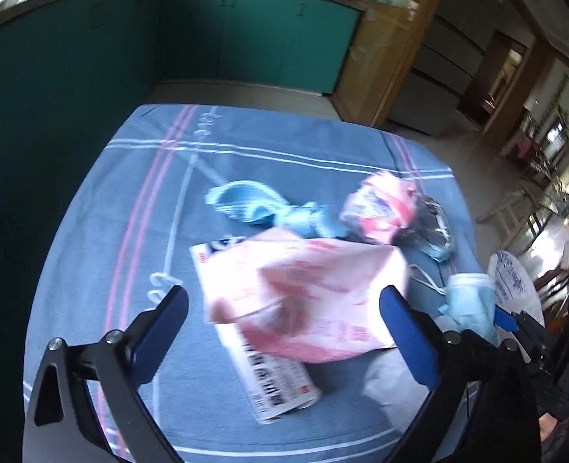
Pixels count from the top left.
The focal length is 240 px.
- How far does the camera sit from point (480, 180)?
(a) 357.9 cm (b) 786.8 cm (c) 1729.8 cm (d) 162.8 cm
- d
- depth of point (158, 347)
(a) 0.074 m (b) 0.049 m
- a
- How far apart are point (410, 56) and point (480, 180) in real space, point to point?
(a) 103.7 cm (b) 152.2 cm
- b
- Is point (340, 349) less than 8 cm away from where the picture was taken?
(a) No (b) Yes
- a
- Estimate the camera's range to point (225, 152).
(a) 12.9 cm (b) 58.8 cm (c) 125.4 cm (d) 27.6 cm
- d
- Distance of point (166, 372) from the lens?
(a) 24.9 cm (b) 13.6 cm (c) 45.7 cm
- b
